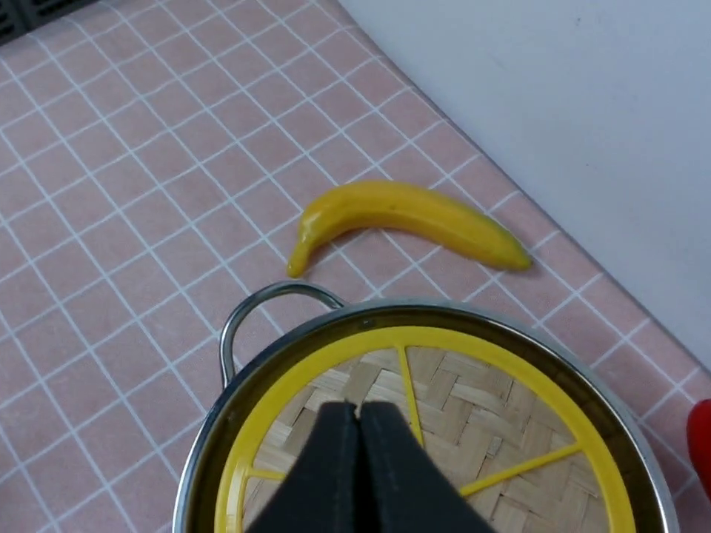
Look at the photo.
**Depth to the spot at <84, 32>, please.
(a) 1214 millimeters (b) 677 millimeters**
(b) 677 millimeters

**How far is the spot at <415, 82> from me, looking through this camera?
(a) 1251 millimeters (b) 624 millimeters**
(b) 624 millimeters

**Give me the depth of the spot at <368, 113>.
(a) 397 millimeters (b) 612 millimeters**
(b) 612 millimeters

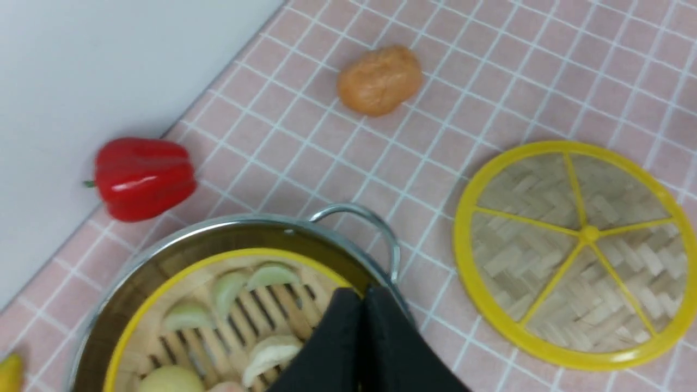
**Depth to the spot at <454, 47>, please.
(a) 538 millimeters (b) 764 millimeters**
(a) 538 millimeters

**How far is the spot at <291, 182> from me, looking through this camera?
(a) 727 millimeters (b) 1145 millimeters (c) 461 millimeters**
(c) 461 millimeters

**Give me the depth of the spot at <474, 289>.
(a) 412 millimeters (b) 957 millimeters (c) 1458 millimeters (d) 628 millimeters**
(a) 412 millimeters

